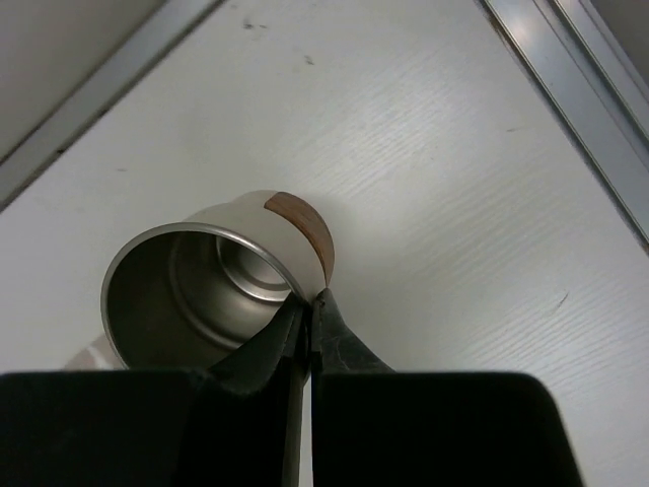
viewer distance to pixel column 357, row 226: 0.25 m
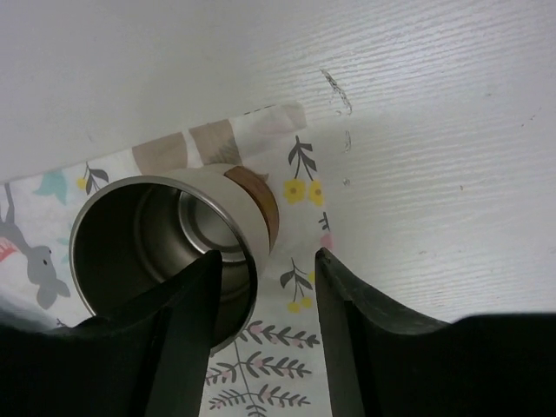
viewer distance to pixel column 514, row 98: 0.17 m
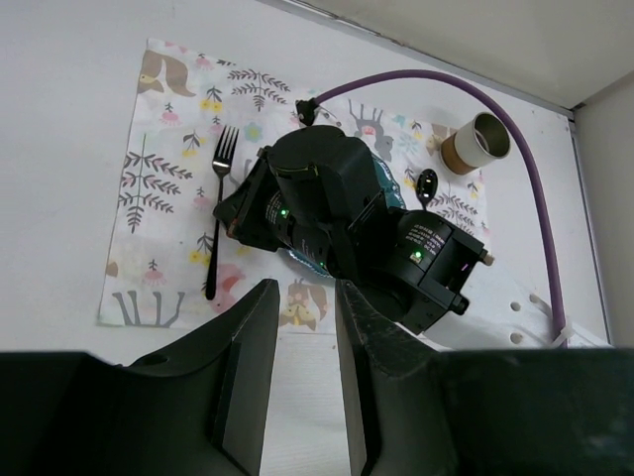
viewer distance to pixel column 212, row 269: 0.44 m
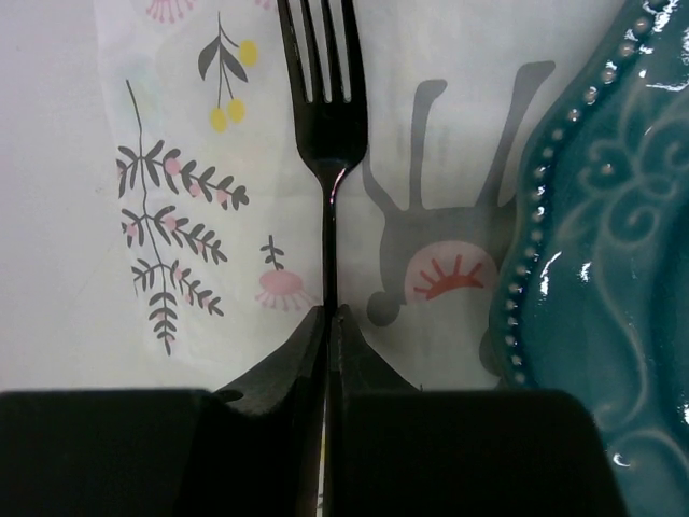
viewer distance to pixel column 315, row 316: 0.13 m
